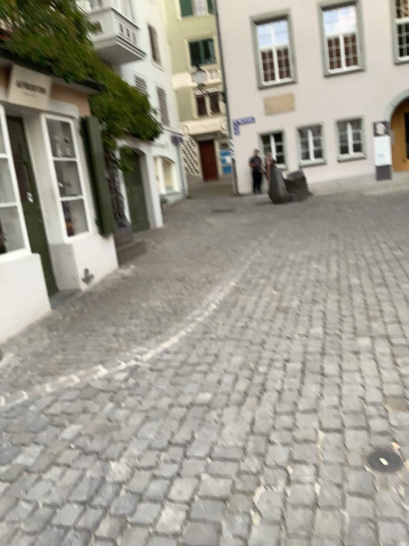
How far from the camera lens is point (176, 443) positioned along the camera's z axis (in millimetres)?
2482

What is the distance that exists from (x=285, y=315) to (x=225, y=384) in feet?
4.53

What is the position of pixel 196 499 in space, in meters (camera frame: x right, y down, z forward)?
(-0.04, 1.03, 2.06)

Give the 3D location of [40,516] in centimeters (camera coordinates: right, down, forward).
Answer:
(-75, 111, 207)

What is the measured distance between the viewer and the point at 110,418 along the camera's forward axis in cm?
282

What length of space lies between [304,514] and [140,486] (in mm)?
777

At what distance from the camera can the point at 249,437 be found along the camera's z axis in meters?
2.45

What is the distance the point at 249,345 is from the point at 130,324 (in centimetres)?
144

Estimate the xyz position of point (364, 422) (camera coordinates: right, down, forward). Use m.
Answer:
(0.86, 0.81, 2.45)

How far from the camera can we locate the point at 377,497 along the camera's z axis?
1.95 metres

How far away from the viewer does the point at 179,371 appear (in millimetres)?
3381

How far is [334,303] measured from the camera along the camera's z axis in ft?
14.6

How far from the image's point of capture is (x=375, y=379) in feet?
9.51

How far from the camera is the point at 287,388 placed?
2912 millimetres

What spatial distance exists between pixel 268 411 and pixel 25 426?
4.97ft

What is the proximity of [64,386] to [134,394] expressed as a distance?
609mm

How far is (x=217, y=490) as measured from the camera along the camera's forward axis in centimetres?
209
